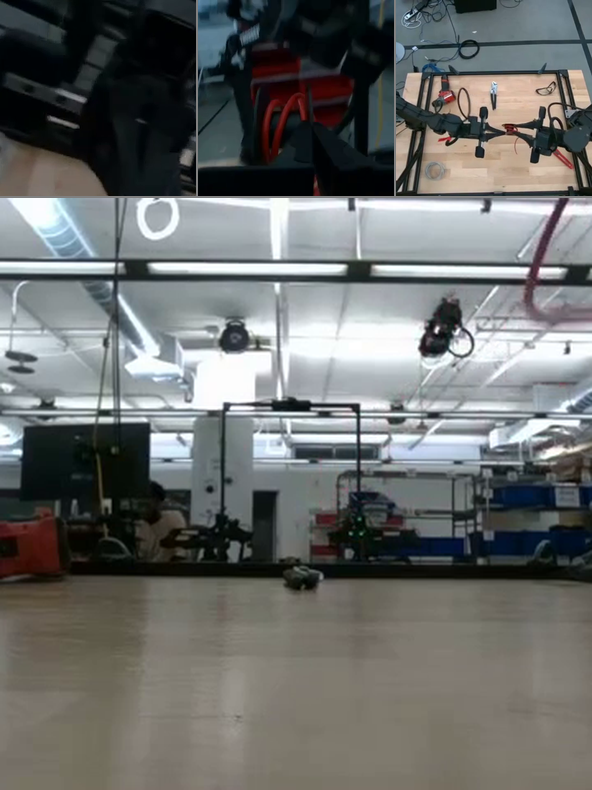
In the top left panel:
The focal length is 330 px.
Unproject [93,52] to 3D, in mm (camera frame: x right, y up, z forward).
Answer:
(-8, 138, 1055)

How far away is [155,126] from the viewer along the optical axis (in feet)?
0.662

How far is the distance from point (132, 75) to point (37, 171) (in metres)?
0.484

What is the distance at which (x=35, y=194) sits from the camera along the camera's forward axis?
62.3 centimetres

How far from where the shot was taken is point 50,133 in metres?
0.705

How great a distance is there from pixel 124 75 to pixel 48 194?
1.498 ft

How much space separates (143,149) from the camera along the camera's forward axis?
0.619 feet

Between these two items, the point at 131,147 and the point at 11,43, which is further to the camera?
the point at 11,43

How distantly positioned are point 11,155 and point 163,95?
1.681 ft

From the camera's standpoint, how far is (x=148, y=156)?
18.6 centimetres

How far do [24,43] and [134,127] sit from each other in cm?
8.1

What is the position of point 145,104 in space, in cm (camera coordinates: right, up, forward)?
(3.0, -0.4, 21.1)

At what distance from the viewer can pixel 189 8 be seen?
0.712 feet

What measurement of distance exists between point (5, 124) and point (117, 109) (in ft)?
0.275

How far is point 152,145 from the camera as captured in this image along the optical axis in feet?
0.633

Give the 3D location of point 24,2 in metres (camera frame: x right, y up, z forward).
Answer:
(-0.191, 0.259, 0.988)

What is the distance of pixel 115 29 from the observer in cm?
97.8

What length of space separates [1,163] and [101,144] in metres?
0.433

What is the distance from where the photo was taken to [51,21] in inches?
39.74
